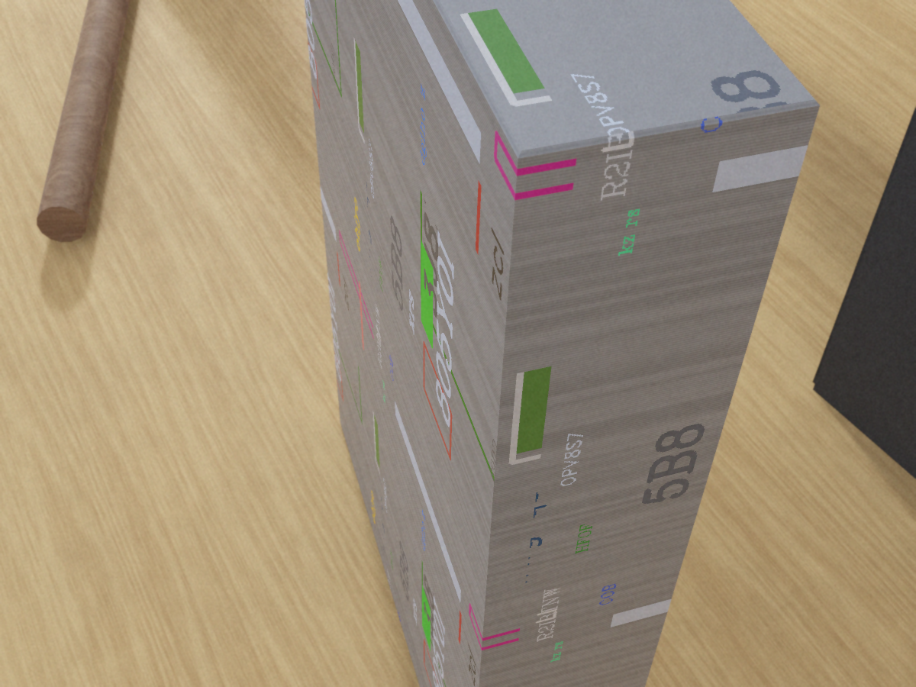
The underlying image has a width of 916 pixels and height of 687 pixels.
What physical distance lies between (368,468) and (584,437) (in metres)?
0.229

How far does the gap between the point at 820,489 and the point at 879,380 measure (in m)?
0.055

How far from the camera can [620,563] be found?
0.293m

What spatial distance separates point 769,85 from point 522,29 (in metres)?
0.045

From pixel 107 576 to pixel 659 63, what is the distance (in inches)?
14.14

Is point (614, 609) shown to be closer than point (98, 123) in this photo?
Yes

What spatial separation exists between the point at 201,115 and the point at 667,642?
417 millimetres

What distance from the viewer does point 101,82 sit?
2.220 feet

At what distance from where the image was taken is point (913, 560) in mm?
492

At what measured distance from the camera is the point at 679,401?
0.816 ft

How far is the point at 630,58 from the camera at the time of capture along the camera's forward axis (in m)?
0.204

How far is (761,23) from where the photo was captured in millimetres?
775

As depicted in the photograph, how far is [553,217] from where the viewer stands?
7.79 inches

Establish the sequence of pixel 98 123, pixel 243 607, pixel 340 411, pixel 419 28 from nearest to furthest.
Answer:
1. pixel 419 28
2. pixel 243 607
3. pixel 340 411
4. pixel 98 123

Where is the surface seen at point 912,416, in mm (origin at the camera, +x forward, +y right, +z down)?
(506, 198, 32)

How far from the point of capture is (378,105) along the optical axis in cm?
29.0

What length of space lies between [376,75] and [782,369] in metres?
0.341

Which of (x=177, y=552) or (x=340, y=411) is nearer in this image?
(x=177, y=552)

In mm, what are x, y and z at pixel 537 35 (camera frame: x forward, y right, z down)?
(209, 14, -55)

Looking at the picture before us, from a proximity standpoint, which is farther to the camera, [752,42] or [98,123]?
[98,123]

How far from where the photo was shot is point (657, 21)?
0.697 ft

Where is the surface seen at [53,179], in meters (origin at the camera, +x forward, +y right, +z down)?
(0.612, -0.213, -0.086)

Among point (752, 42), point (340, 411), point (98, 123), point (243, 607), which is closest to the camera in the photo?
point (752, 42)
